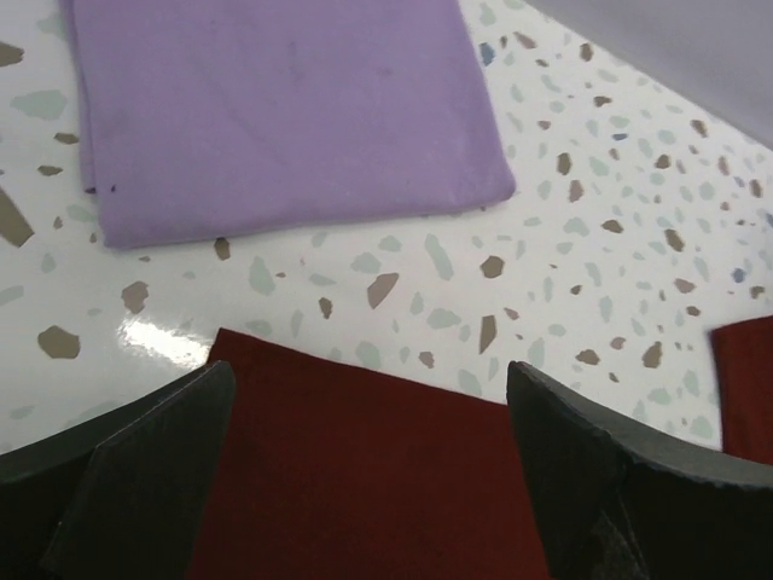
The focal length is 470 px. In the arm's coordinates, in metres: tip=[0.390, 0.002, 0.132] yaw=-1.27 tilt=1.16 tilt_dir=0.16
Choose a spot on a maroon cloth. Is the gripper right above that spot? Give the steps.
Maroon cloth: at (358, 471)
Going straight down, the gripper lands at: (309, 399)
Gap right in the picture ≈ 0.028 m
Gap up in the picture ≈ -0.037 m
Picture right, in the arm's axes = (cos(yaw), sin(yaw)) = (cos(-1.27), sin(-1.27)) = (0.296, -0.955)
Picture up, in the arm's axes = (-sin(yaw), cos(yaw)) = (0.955, 0.296)
Move = gap right × picture right + gap up × picture up = 0.028 × (0.296, -0.955) + (-0.037) × (0.955, 0.296) = (-0.027, -0.038) m
New position = tip + move = (0.390, 0.002) + (-0.027, -0.038) = (0.363, -0.036) m
Length of the move = √((-0.027)² + (-0.038)²) = 0.047 m
Lined up (within 0.02 m)? 0.047 ≥ 0.02, so no
